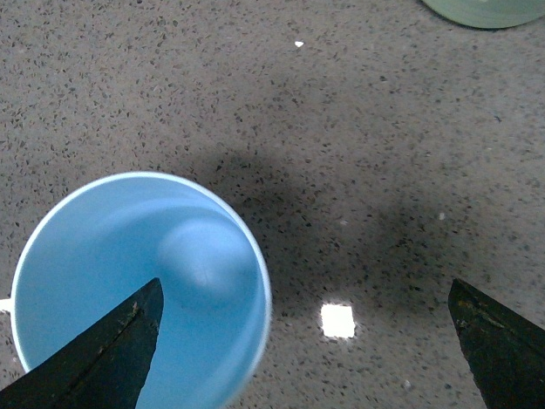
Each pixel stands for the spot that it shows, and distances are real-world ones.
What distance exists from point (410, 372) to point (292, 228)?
9.2cm

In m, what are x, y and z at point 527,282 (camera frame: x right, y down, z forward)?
(0.128, 0.039, 0.172)

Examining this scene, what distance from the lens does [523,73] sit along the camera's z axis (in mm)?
181

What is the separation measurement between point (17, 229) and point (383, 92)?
0.680 feet

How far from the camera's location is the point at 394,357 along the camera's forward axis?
0.562ft

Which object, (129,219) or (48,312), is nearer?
(48,312)

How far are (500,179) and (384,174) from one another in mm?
59

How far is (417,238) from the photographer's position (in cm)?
17.5

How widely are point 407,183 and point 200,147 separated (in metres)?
0.109

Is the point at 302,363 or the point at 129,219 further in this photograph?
the point at 302,363

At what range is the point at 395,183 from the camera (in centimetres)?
17.8

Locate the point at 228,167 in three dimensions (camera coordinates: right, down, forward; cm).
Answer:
(-2.3, -2.0, 18.2)

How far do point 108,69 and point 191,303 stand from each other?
13.4cm

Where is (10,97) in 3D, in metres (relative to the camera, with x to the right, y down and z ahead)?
(-0.144, -0.059, 0.189)

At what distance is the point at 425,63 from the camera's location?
0.183m

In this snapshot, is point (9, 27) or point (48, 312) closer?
point (48, 312)

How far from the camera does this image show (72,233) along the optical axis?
0.363 ft

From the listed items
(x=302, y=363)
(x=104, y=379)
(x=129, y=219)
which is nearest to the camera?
(x=104, y=379)

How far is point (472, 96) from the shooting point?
180 millimetres

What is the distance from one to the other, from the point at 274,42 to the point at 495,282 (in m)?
0.169

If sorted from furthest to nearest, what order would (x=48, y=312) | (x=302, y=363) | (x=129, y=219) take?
(x=302, y=363)
(x=129, y=219)
(x=48, y=312)

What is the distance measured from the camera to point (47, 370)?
64 millimetres

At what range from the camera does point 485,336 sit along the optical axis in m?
0.085
